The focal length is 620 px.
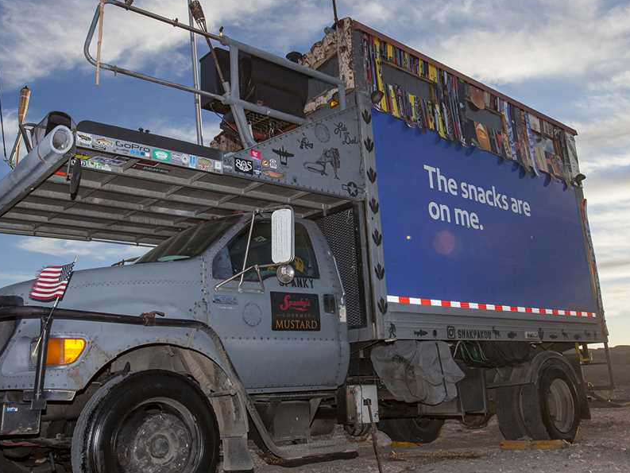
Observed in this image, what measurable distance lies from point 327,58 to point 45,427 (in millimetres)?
4495

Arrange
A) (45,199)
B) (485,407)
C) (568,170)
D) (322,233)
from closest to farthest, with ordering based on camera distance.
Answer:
(45,199), (322,233), (485,407), (568,170)

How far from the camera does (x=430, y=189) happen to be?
6.72 m

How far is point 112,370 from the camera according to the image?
14.5ft

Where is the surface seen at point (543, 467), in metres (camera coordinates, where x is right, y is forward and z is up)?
(2.26, 6.06, -2.28)

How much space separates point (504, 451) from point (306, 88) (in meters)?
4.93

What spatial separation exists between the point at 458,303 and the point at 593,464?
2.07 metres

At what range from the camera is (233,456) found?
450 cm

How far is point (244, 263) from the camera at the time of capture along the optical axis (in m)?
5.14

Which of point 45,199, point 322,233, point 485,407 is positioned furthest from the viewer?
point 485,407

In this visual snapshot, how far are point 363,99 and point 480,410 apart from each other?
13.0 ft

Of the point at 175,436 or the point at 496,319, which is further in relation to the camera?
the point at 496,319

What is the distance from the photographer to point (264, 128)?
21.6 ft

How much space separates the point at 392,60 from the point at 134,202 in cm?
325

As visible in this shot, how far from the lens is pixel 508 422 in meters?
7.73

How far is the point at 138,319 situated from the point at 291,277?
47.4 inches

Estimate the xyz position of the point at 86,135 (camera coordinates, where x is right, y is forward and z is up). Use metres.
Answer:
(-1.58, 4.28, 0.70)

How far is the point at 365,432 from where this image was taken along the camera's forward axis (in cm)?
593

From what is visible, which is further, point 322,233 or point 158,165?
point 322,233

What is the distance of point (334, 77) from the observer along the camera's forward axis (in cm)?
650

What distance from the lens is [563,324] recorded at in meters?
8.33

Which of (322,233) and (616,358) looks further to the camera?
(616,358)

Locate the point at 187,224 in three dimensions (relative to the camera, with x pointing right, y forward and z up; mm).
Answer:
(-1259, 6084, 116)
